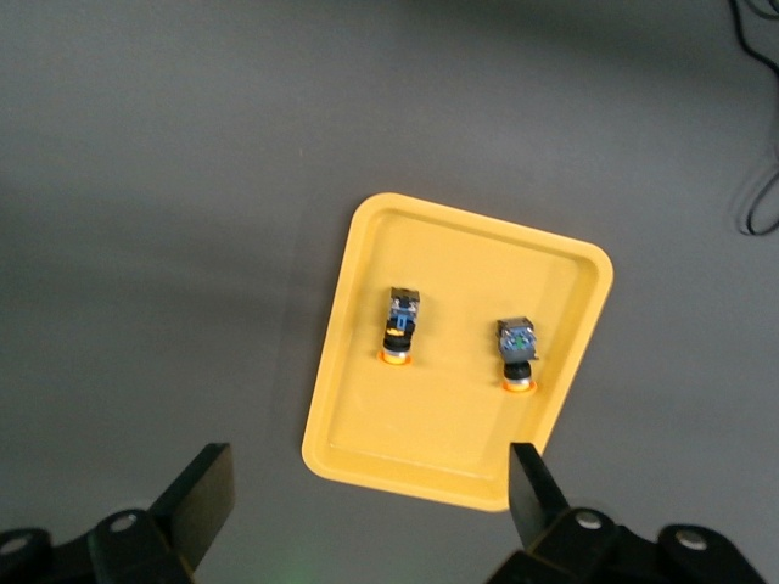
Q: please estimate depth for the yellow tray @ [422, 428]
In inches, please.
A: 21.7 inches
Q: How wide is the yellow tray @ [422, 428], so I know how far to open the claw? In inches, please.
A: 10.3 inches
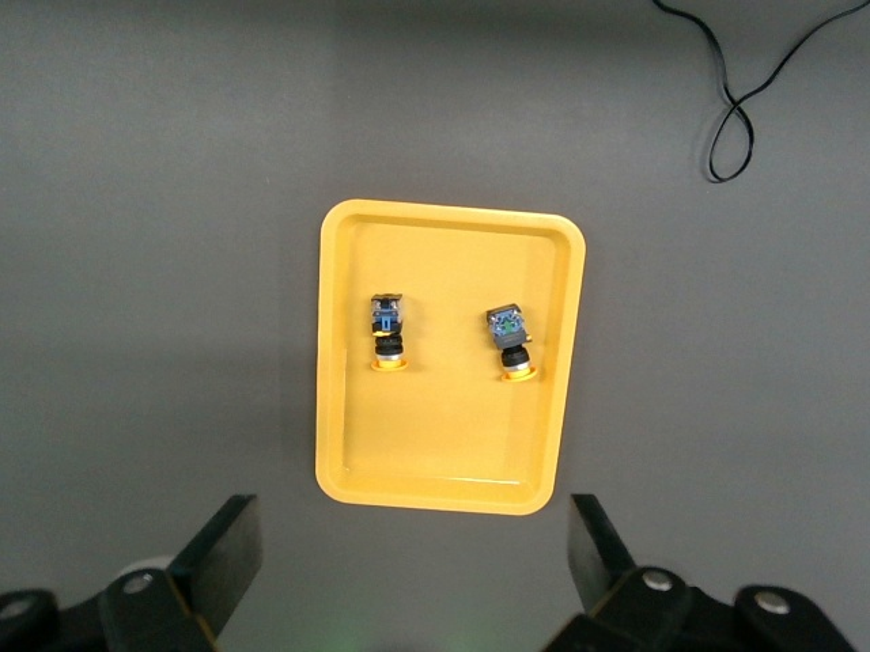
Q: please estimate depth for the yellow tray @ [437, 435]
In inches, please.
A: 23.5 inches
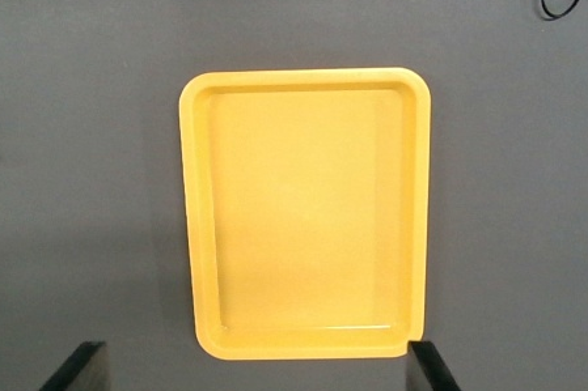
Q: please estimate depth for the yellow tray @ [305, 162]
In inches, please.
A: 22.4 inches
